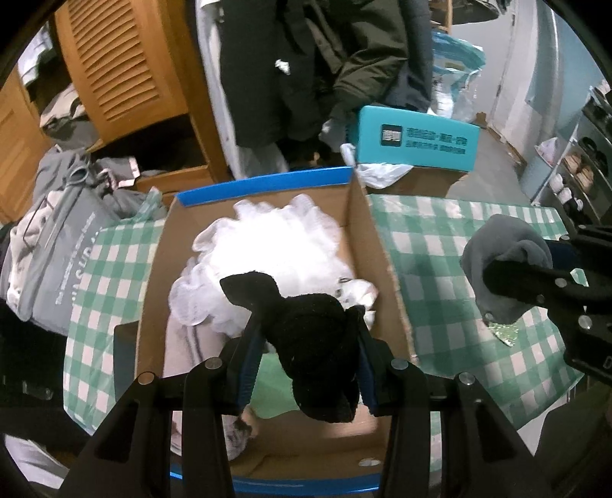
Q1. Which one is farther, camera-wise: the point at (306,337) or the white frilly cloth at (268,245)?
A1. white frilly cloth

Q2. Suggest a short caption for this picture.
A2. Sorting clothes into a cardboard box

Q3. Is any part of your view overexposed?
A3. Yes, the white frilly material looks washed out.

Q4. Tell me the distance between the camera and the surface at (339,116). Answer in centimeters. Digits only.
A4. 44.6

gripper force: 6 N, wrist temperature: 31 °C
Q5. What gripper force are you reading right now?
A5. 6 N

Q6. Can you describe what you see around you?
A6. I'm looking down at an open cardboard box holding white frilly material and other soft items, with a dark bundled cloth held over it by black gripper fingers. The box sits on a green and white checked cover, and another gripper on the right has a grey bundle. Behind are hanging dark clothes, a teal box, a louvred wooden door and a rack of shoes.

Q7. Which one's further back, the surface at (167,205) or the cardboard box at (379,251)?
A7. surface at (167,205)

